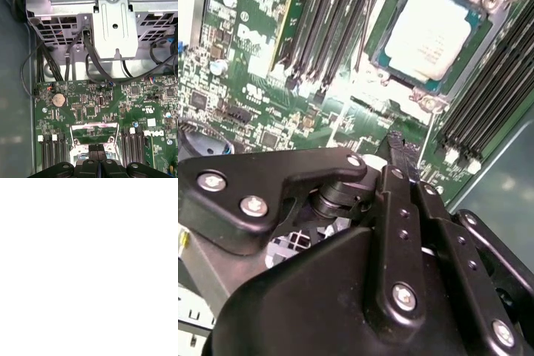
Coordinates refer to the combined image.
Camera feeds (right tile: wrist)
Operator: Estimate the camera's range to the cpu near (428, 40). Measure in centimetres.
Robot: about 18.0 cm
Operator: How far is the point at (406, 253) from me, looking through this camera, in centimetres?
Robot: about 7.6 cm
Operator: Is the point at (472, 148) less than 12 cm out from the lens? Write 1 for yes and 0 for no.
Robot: 0
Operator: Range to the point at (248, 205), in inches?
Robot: about 2.8 in
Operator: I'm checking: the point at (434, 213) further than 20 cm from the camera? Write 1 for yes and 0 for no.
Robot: 0
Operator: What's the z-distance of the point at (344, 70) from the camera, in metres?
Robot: about 0.204 m
